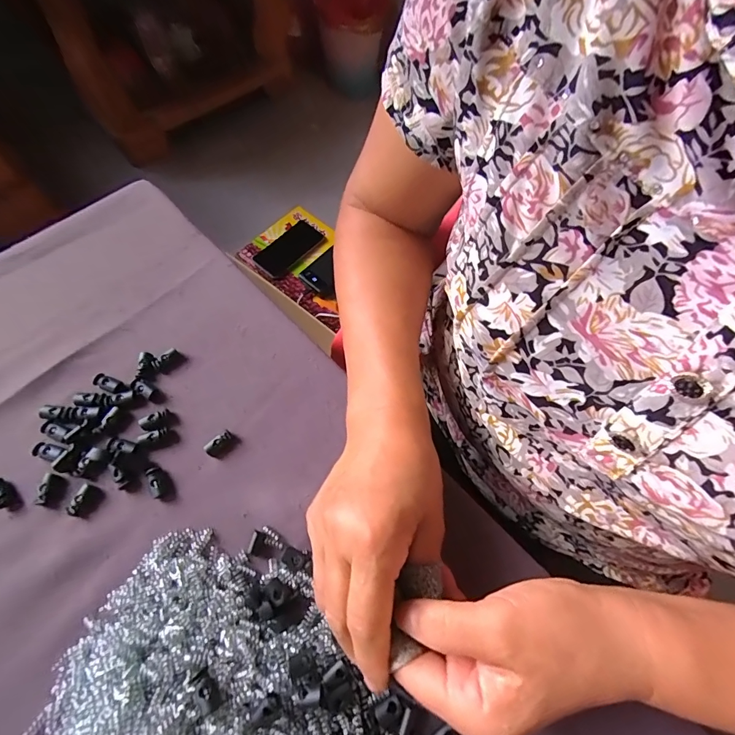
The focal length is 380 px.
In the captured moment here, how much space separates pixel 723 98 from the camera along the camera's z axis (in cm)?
13.0

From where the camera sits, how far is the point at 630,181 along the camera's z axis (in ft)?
0.515

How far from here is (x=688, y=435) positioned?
169 millimetres

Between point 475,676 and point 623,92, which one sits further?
point 475,676

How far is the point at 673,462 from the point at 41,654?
14.44 inches

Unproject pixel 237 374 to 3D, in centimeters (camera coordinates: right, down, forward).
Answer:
(-10.5, 0.6, 30.4)

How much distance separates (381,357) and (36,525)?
0.854ft

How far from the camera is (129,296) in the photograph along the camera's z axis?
12.87 inches

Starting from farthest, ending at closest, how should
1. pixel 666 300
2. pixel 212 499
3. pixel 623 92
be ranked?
pixel 212 499 → pixel 666 300 → pixel 623 92

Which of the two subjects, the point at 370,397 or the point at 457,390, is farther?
the point at 457,390

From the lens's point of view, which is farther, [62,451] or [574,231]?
[62,451]

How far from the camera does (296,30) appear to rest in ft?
4.340

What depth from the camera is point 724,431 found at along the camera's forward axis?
0.529 feet

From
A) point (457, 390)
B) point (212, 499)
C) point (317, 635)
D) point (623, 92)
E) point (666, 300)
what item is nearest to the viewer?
point (623, 92)

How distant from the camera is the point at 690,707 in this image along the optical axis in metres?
0.168

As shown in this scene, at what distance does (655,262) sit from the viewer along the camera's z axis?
164mm

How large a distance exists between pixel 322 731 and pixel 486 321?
24.3 centimetres

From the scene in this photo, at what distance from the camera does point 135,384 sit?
28.9 centimetres

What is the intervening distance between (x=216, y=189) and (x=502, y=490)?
4.869 feet

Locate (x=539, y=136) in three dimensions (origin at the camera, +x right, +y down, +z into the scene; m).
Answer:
(0.074, -0.100, 0.163)

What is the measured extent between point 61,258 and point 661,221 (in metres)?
0.447

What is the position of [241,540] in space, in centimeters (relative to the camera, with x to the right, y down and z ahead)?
(-8.5, 11.6, 25.4)

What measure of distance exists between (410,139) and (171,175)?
133.8 cm
